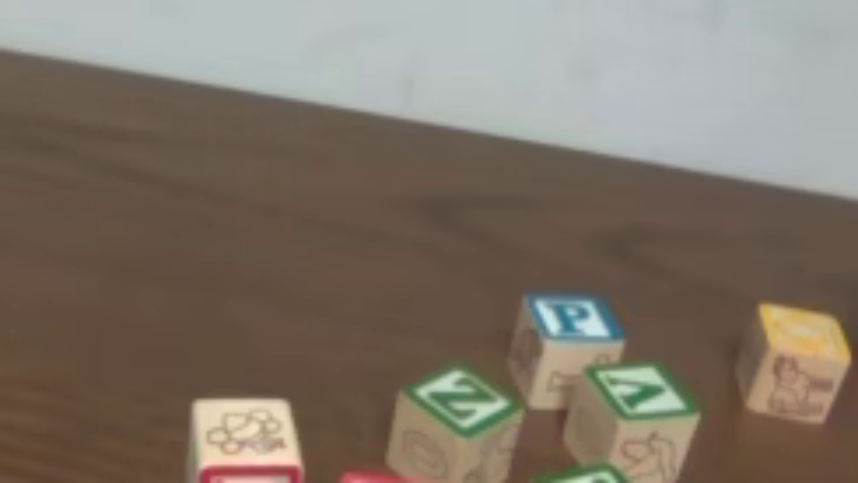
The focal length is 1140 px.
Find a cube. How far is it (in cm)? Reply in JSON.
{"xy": [632, 421], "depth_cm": 35.8}
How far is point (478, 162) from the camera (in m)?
0.579
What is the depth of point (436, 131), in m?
0.608
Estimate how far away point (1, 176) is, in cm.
51.4
